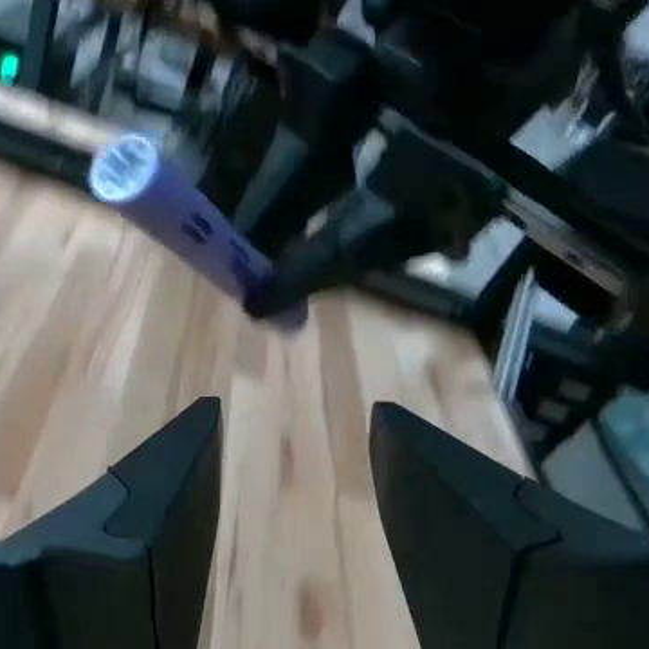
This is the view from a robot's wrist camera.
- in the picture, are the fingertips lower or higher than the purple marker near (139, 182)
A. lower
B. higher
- A. lower
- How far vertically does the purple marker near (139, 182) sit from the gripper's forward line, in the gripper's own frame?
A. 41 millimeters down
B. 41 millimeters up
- B. 41 millimeters up
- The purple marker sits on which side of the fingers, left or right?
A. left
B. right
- A. left
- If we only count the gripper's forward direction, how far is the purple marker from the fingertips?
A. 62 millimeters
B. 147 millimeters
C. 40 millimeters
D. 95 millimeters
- C. 40 millimeters
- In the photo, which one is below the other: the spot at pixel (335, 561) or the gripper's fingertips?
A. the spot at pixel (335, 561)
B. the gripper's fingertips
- A. the spot at pixel (335, 561)
